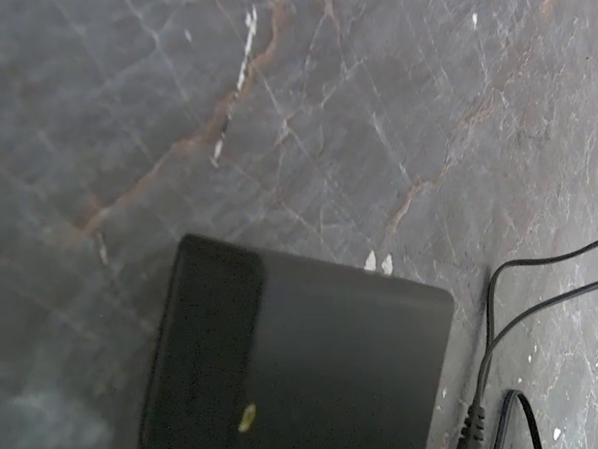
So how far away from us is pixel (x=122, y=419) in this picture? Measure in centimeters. About 8.0 cm.
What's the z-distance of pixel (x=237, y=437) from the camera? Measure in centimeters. About 6.8 cm.
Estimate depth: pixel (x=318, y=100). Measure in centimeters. About 11.6 cm.
